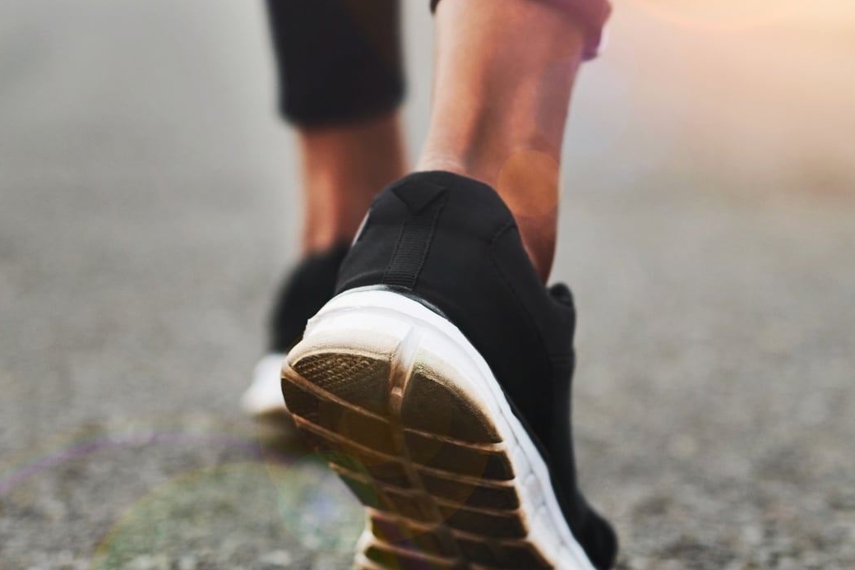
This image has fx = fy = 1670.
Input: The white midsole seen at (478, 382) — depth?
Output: 0.73 meters
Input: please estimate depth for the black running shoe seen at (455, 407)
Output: 0.73 meters
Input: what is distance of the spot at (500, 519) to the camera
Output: 0.78 meters
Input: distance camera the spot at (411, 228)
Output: 0.76 meters
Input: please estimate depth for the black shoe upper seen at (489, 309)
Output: 0.76 meters
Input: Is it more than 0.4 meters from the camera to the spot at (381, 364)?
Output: yes
